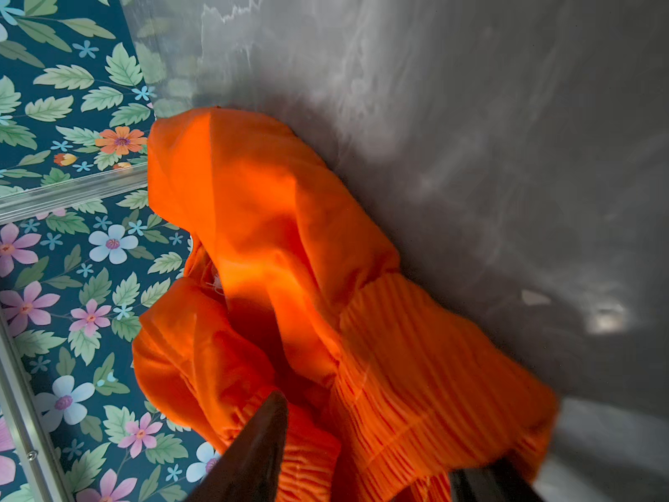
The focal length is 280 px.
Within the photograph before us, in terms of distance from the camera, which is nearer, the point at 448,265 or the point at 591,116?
the point at 591,116

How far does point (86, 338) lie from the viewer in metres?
0.632

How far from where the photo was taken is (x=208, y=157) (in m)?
0.115

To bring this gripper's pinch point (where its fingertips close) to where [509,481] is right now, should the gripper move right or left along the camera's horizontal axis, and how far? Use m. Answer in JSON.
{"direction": "right", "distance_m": 0.029}

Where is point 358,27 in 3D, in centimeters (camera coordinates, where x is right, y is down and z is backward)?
(0.7, -5.6, -7.3)

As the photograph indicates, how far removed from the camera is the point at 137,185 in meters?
0.733

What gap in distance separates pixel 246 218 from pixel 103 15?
0.528 meters

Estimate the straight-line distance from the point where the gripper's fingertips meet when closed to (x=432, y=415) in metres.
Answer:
0.036

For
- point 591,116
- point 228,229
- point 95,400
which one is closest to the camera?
point 591,116

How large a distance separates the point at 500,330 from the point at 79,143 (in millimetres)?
784

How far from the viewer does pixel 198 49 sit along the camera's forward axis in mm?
194

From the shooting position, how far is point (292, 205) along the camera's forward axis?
99 millimetres

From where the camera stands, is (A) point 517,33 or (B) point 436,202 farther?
(B) point 436,202

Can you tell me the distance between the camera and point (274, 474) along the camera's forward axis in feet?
0.274

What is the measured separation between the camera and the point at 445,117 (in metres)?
0.062

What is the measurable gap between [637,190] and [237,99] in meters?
0.182

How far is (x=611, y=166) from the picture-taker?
0.041 m

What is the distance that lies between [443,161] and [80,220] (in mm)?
860

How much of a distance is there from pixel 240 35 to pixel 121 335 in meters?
0.709

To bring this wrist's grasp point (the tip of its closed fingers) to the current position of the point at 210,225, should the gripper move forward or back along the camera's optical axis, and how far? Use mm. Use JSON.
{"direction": "forward", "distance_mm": 26}

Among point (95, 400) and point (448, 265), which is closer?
point (448, 265)

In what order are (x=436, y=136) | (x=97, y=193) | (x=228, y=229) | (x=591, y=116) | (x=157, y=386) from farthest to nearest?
(x=97, y=193), (x=157, y=386), (x=228, y=229), (x=436, y=136), (x=591, y=116)

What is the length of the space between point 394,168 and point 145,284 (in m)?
0.762

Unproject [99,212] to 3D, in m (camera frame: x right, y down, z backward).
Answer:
(-0.542, -0.086, -0.704)

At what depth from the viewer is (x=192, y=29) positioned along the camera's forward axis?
187 millimetres

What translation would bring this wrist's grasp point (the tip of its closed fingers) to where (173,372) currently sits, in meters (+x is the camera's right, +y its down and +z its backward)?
(-0.095, 0.014, -0.068)

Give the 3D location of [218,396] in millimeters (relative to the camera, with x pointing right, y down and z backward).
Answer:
(-46, 55, -121)
